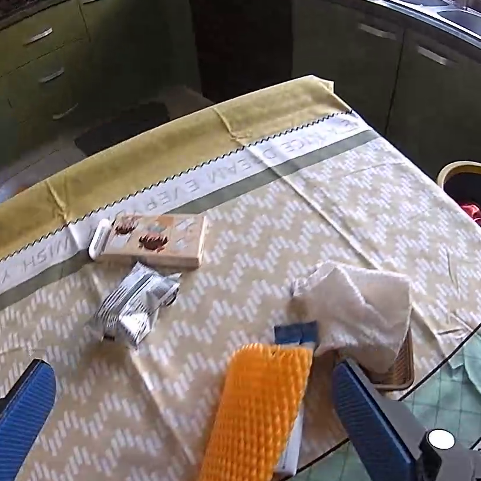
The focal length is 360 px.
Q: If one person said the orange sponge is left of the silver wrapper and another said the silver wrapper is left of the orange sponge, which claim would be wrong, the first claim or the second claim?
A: the first claim
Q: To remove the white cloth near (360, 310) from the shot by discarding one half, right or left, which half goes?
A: right
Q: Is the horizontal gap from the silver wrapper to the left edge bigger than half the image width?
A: no
